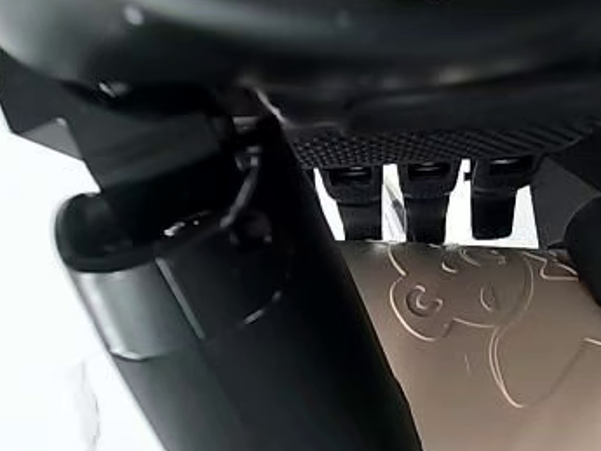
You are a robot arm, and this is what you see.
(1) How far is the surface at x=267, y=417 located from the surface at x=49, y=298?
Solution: 0.906 m
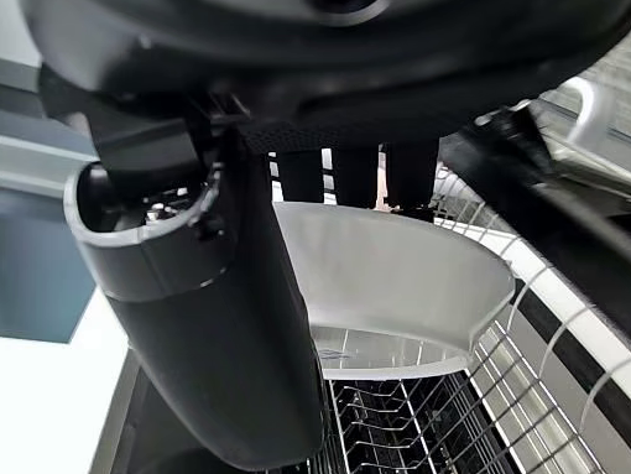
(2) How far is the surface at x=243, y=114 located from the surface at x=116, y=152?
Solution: 0.021 m
